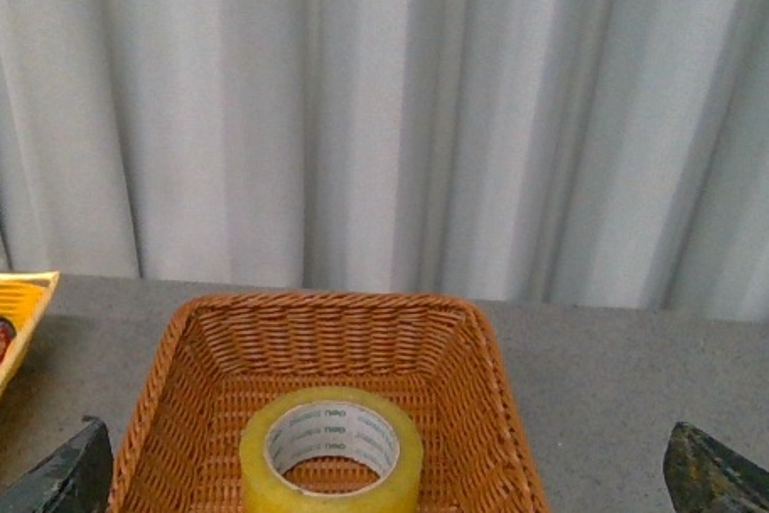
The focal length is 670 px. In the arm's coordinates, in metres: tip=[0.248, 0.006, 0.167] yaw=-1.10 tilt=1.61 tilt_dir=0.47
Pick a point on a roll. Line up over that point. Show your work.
Roll: pixel (331, 480)
Where the gripper would land: below the picture
Offset right in the picture ~ -0.004 m
Offset up in the picture ~ 0.263 m
Picture right, in the arm's axes = (cos(yaw), sin(yaw)) = (cos(-1.10), sin(-1.10)) = (0.454, -0.891)
Picture up, in the arm's axes = (-sin(yaw), cos(yaw)) = (0.891, 0.454)
Move = offset right * picture right + offset up * picture up = -0.004 * (0.454, -0.891) + 0.263 * (0.891, 0.454) = (0.233, 0.123) m
New position = tip + move = (0.248, 0.006) + (0.233, 0.123) = (0.481, 0.129) m
Length of the move = sqrt(0.233**2 + 0.123**2) = 0.263 m
Lined up before the move (within 0.02 m)? 0.263 >= 0.02, so no
